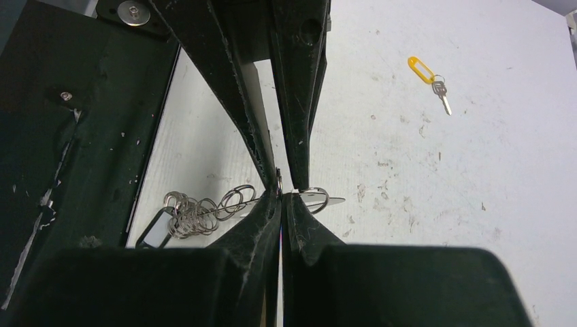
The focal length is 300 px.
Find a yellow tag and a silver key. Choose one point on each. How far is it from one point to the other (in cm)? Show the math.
Yellow tag: pixel (417, 66), depth ≈ 42.7 cm
Silver key: pixel (439, 88), depth ≈ 43.0 cm
Difference in the image plane ≈ 4.7 cm
Depth difference = 43.0 − 42.7 = 0.3 cm
Straight-line distance = √(difference in the image plane² + depth difference²) = √(4.7² + 0.3²) = 4.7 cm
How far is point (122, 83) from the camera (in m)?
0.28
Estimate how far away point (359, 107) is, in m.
0.37
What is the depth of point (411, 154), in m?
0.38
